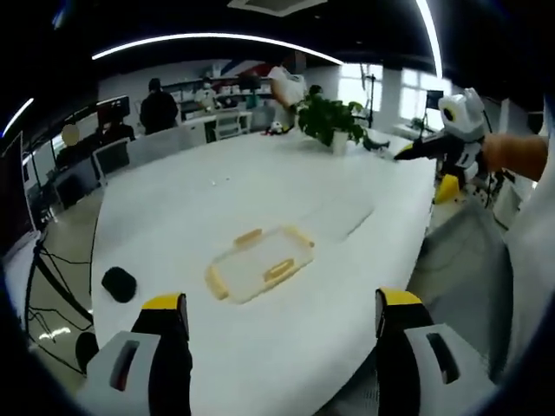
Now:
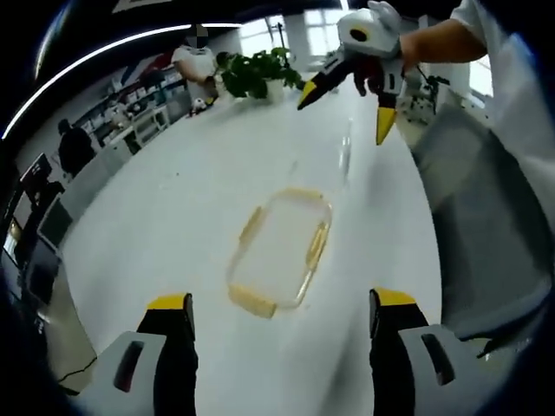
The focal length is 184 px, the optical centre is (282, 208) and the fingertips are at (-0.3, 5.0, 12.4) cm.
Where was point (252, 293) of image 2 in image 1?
[220, 279]
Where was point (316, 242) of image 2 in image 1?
[278, 269]
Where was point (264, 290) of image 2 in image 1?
[227, 282]
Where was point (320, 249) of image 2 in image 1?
[282, 276]
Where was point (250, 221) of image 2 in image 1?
[247, 234]
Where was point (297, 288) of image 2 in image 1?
[249, 292]
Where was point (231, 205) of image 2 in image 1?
[247, 219]
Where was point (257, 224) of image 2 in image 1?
[254, 240]
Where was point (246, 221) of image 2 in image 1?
[245, 233]
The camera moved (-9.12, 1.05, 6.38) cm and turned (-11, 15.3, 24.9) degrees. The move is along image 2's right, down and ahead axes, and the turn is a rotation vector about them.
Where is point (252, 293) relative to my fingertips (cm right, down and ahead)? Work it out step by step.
Same point in image 1: (220, 279)
Lens distortion: small
With the camera's turn undone = (220, 279) rotated by (11, -15.3, -24.9) degrees = (199, 277)
Parallax in x = 199 - 252 = -53 px
Pixels from centre = 199 - 282 = -83 px
Depth = (focal length * move right - pixels from centre * move ahead) / parallax = (184 * (-9.12) - (-83) * 6.38) / (-53) = (-1678.08 - (-529.54)) / (-53) = -1148.54 / (-53) = 21.7 cm
Right of the camera ~ -3.8 cm
Down from the camera ~ 11.0 cm
From the fingertips = (right, down, depth) - fingertips = (-3.8, 11.0, 21.7) - (-0.3, 5.0, 12.4) = (-3.5, 6.0, 9.3) cm
Between the fingers? no
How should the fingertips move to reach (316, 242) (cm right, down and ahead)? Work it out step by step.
Same point in image 1: (278, 269)
Lens distortion: small
With the camera's turn undone = (278, 269) rotated by (11, -15.3, -24.9) degrees = (249, 240)
Parallax in x = 249 - 316 = -67 px
Pixels from centre = 249 - 282 = -33 px
Depth = (focal length * move right - pixels from centre * move ahead) / parallax = (184 * (-9.12) - (-33) * 6.38) / (-67) = (-1678.08 - (-210.54)) / (-67) = -1467.54 / (-67) = 21.9 cm
Right of the camera = (x - centre x) * depth / focal length = (316 - 282) * 21.9 / 184 = 4.0 cm
Down from the camera = (y - centre y) * depth / focal length = (242 - 208) * 21.9 / 184 = 4.0 cm
From the fingertips = (right, down, depth) - fingertips = (4.0, 4.0, 21.9) - (-0.3, 5.0, 12.4) = (4.3, -1.0, 9.5) cm
Between the fingers? no
